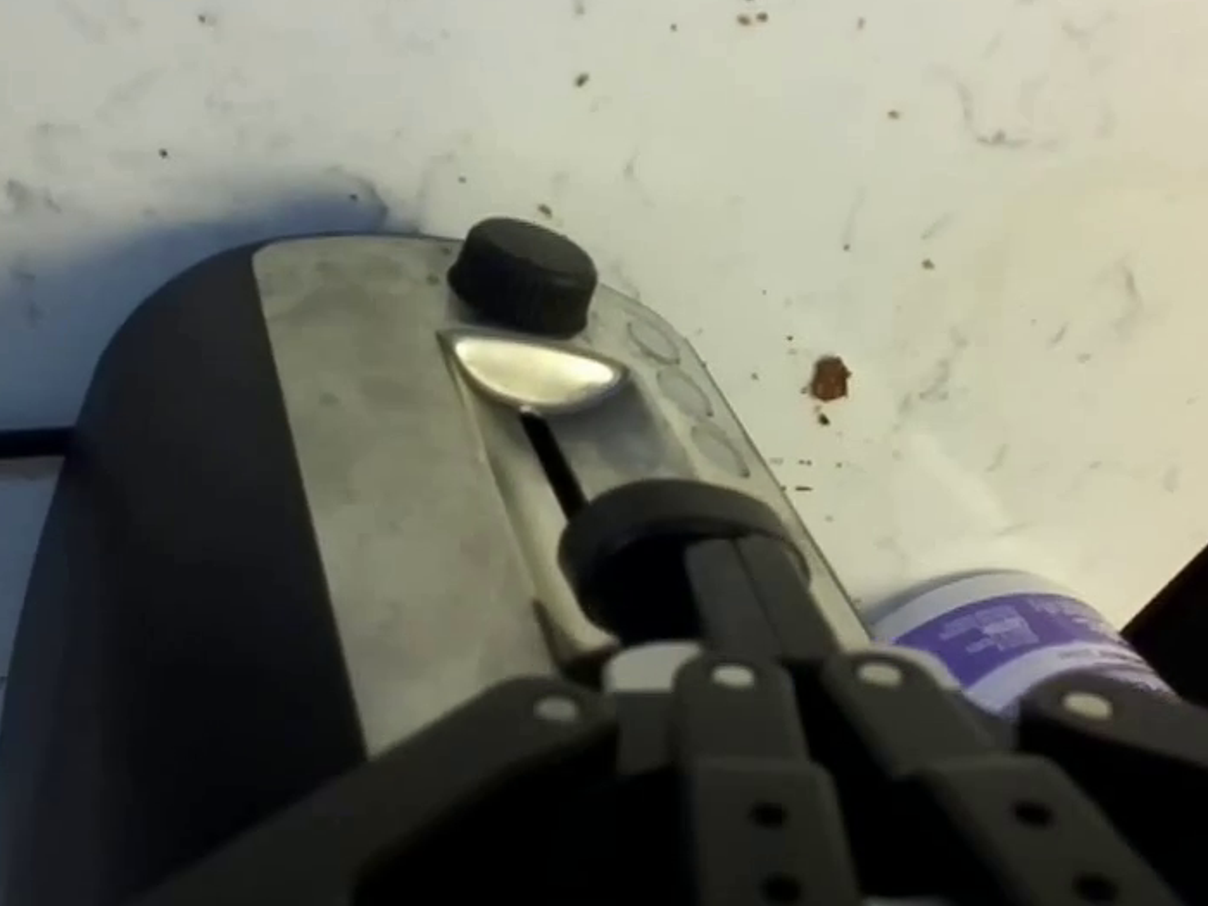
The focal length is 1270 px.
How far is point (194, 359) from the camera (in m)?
0.232
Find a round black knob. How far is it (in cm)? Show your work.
Position in the image: (522, 276)
Opposite edges: (456, 257), (593, 297)
Size in the image = √((593 - 456)² + (297 - 257)²) = 143 px
Real size ≈ 2.8 cm
Distance from the camera = focal length · real size / size in the image = 1270 · 2.8 / 143 = 24.9 cm
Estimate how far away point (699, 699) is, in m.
0.123
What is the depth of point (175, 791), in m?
0.169
